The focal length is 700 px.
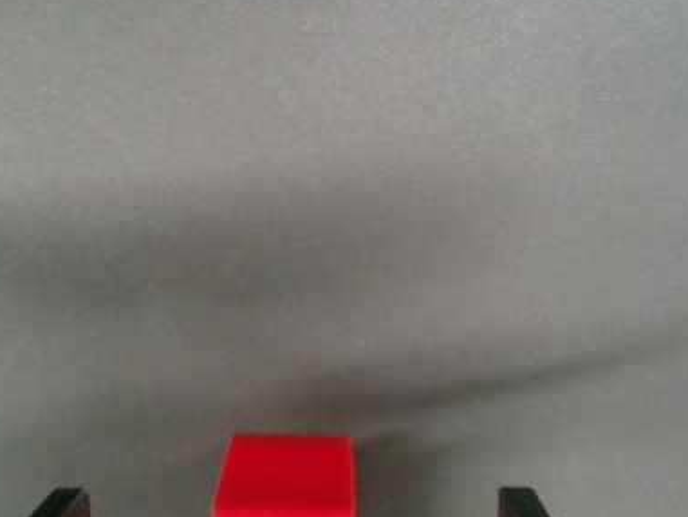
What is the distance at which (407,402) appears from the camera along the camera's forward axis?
0.20m

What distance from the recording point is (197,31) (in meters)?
0.17

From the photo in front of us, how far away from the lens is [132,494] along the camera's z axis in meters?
0.20

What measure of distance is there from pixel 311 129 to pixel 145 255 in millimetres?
55

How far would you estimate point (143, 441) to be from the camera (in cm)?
19.7

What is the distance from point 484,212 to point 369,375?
0.05 meters

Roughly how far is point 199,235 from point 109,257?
0.081 feet

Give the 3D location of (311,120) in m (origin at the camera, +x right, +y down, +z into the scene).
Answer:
(-0.008, -0.035, 0.176)

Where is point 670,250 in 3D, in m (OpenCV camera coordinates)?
(0.087, -0.002, 0.188)

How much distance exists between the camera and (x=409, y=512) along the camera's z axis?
0.21m

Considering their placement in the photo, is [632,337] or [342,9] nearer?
[342,9]

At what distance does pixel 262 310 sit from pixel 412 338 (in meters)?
0.04

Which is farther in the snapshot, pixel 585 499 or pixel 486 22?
pixel 585 499

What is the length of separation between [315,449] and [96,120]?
0.339ft

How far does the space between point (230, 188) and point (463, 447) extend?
0.323 feet

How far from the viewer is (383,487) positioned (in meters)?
0.20

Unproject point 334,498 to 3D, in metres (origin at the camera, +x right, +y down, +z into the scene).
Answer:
(-0.002, 0.058, 0.168)

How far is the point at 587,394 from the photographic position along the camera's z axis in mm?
198

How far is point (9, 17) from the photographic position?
16.7 centimetres

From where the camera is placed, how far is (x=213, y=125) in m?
0.17

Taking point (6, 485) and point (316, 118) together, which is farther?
point (6, 485)
